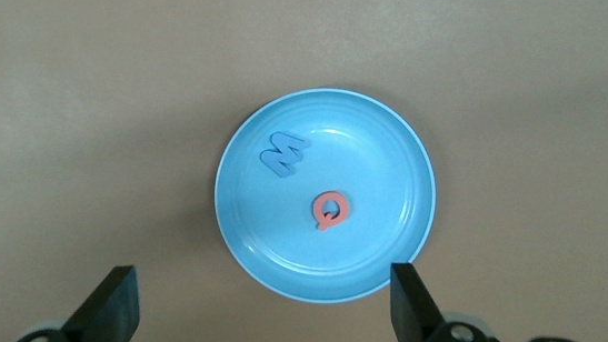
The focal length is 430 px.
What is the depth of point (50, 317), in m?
0.432
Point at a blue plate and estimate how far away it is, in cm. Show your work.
Position in the image: (325, 189)
Edge pixels: (216, 195), (435, 195)
Apparent size = 435 − 216 = 219 px
Actual size ≈ 19.7 cm
Distance = focal length × actual size / apparent size = 430 × 19.7 / 219 = 38.7 cm
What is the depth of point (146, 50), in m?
0.403
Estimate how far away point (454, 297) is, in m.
0.416
